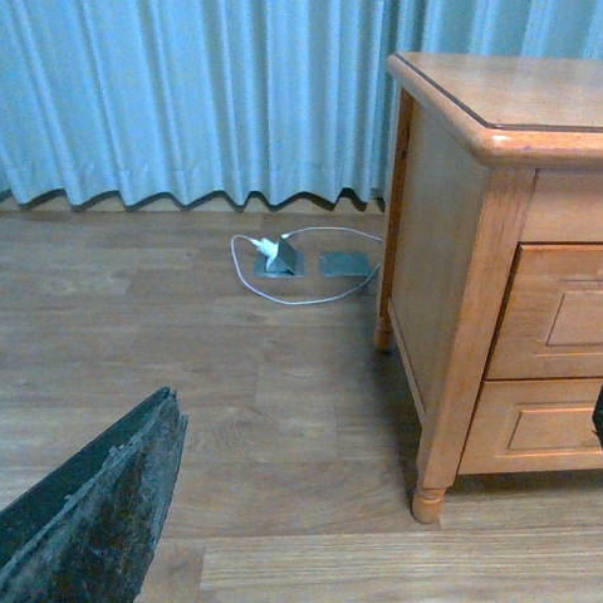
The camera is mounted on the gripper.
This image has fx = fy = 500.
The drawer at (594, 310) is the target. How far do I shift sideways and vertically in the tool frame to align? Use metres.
right by 0.232 metres, down by 0.166 metres
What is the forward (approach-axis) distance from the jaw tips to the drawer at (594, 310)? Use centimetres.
~31.9 centimetres
